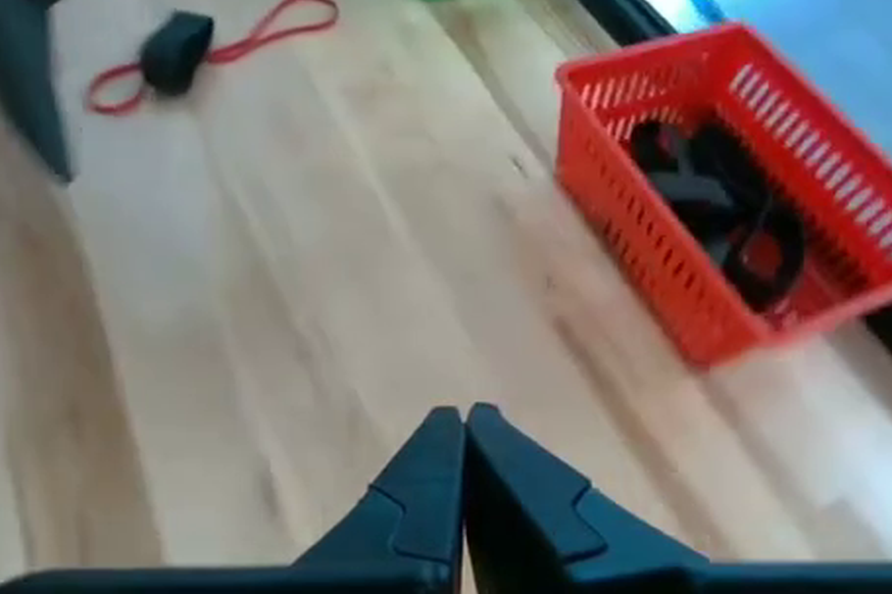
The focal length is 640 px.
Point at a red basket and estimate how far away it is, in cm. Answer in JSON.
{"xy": [681, 79], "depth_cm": 31.8}
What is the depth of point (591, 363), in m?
0.275
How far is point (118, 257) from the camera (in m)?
0.281
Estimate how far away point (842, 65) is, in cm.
174.2
